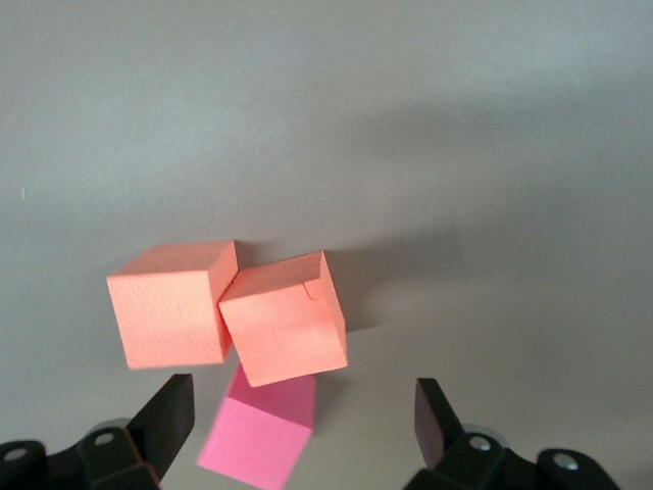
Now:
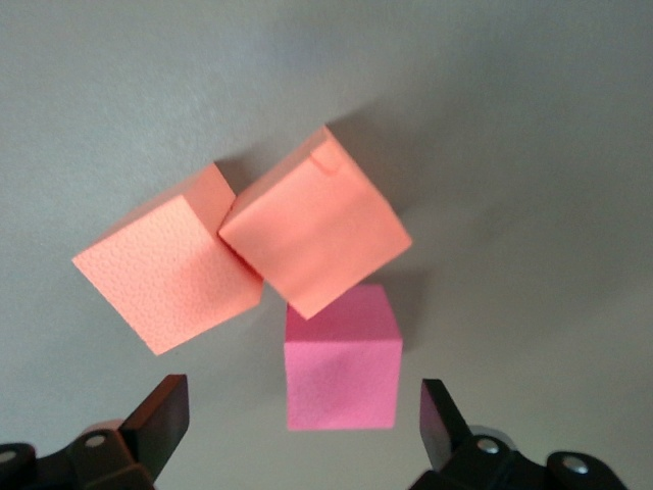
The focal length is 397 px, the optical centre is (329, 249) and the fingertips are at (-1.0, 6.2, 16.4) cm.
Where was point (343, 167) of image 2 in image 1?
[322, 299]
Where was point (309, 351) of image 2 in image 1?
[241, 410]
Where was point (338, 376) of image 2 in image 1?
[254, 437]
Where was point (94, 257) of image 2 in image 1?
[124, 284]
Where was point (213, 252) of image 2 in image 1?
[209, 315]
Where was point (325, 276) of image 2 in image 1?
[279, 363]
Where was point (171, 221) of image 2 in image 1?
[191, 283]
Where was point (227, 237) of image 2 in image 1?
[223, 309]
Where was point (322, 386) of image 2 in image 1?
[239, 440]
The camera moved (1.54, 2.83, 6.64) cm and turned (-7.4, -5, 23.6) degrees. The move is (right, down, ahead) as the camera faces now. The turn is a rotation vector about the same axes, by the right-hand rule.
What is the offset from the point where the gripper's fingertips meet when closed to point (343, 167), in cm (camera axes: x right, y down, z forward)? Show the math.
Same point in image 1: (322, 299)
Lens distortion: small
Without the rotation = (322, 299) rotated by (7.4, 5, -23.6) degrees = (366, 241)
Parallax in y = 241 − 167 = 74 px
Pixels from centre = 241 − 249 = -8 px
Depth = (focal length × move down − pixels from centre × move ahead) / parallax = (397 × 2.83 − (-8) × 6.64) / 74 = (1123.51 − (-53.12)) / 74 = 1176.63 / 74 = 15.9 cm
Right of the camera = (x − centre x) × depth / focal length = (343 − 329) × 15.9 / 397 = 0.6 cm
Down from the camera = (y − centre y) × depth / focal length = (167 − 249) × 15.9 / 397 = -3.3 cm
From the fingertips = (right, down, depth) − fingertips = (0.6, -3.3, 15.9) − (-1.0, 6.2, 16.4) = (1.6, -9.5, -0.5) cm
Between the fingers? no
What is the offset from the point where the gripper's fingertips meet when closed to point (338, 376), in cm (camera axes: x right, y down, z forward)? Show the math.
Same point in image 1: (254, 437)
Lens distortion: small
Without the rotation = (254, 437) rotated by (7.4, 5, -23.6) degrees = (358, 384)
Parallax in x = 358 − 338 = 20 px
Pixels from centre = 358 − 329 = 29 px
Depth = (focal length × move right − pixels from centre × move ahead) / parallax = (397 × 1.54 − 29 × 6.64) / 20 = (611.38 − 192.56) / 20 = 418.82 / 20 = 20.9 cm
Right of the camera = (x − centre x) × depth / focal length = (338 − 329) × 20.9 / 397 = 0.5 cm
Down from the camera = (y − centre y) × depth / focal length = (376 − 249) × 20.9 / 397 = 6.7 cm
From the fingertips = (right, down, depth) − fingertips = (0.5, 6.7, 20.9) − (-1.0, 6.2, 16.4) = (1.5, 0.5, 4.5) cm
Between the fingers? no
